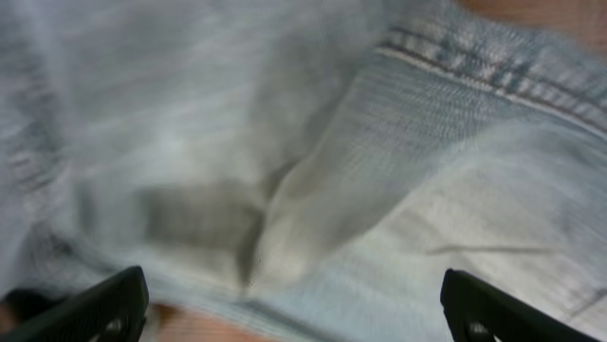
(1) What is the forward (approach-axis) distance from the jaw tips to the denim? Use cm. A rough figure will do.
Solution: approx. 8 cm
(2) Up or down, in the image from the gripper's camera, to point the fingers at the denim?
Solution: up
